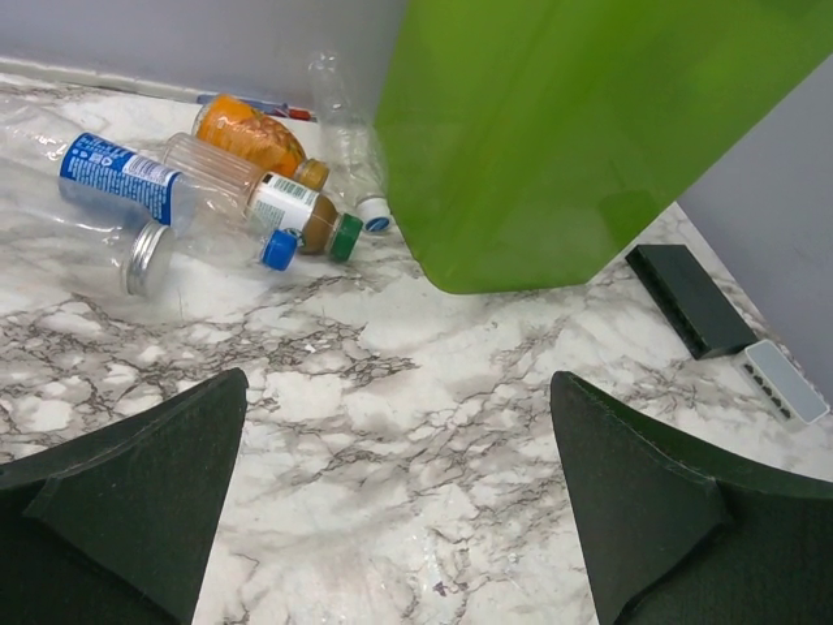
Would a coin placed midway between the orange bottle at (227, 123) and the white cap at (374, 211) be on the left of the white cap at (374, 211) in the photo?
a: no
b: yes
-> b: yes
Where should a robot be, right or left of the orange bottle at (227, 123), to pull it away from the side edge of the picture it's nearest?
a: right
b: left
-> a: right
